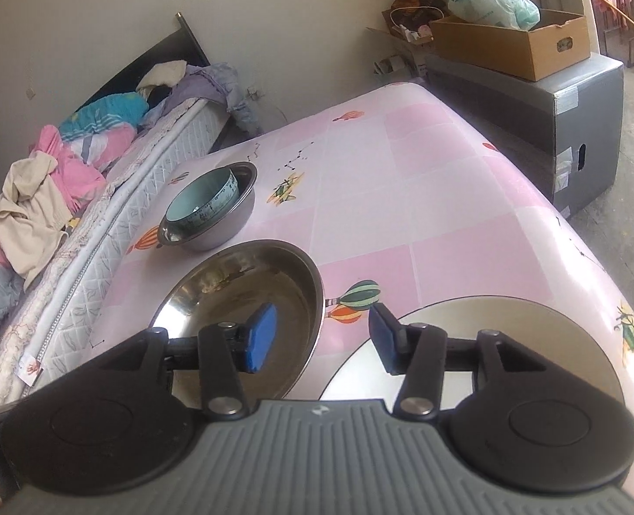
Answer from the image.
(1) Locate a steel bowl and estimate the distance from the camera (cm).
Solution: (x=220, y=225), 39 centimeters
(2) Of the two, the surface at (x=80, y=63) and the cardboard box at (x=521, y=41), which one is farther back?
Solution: The surface at (x=80, y=63)
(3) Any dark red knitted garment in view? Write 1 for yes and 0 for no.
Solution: 0
